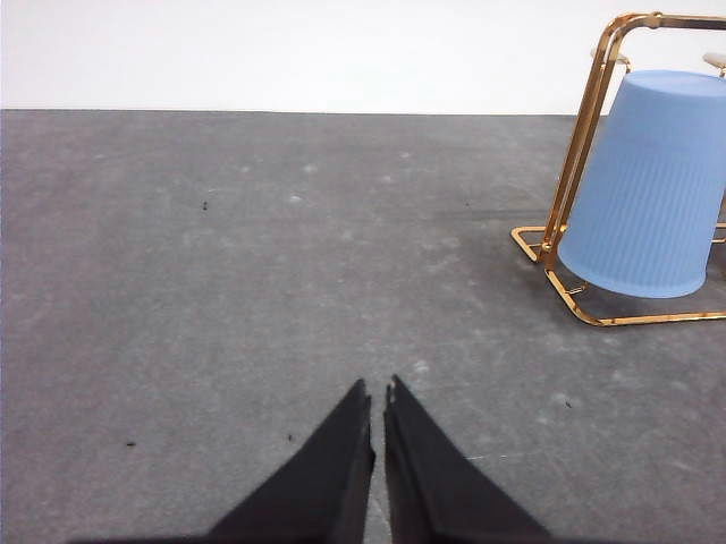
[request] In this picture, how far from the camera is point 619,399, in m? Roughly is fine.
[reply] 0.28 m
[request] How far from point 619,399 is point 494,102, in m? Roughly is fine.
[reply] 0.54 m
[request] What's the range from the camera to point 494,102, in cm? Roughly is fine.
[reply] 72 cm
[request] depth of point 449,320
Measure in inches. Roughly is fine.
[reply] 13 in
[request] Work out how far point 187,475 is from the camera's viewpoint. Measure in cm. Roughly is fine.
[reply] 23 cm
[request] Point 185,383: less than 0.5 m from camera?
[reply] Yes
